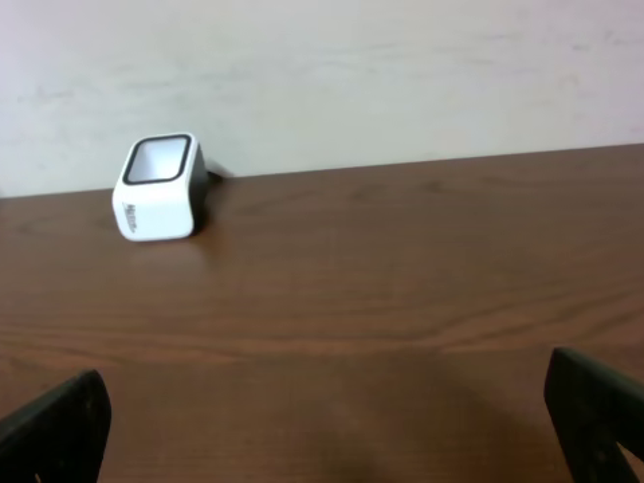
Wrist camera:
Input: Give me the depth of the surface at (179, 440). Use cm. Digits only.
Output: 27.8
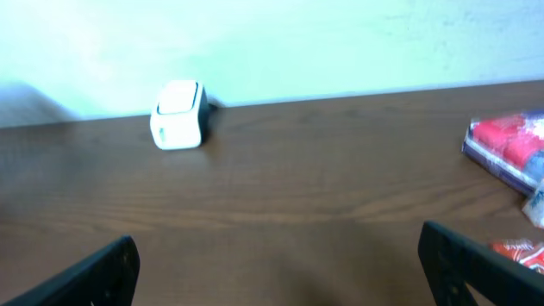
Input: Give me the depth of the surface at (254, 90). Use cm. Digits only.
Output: 60.4
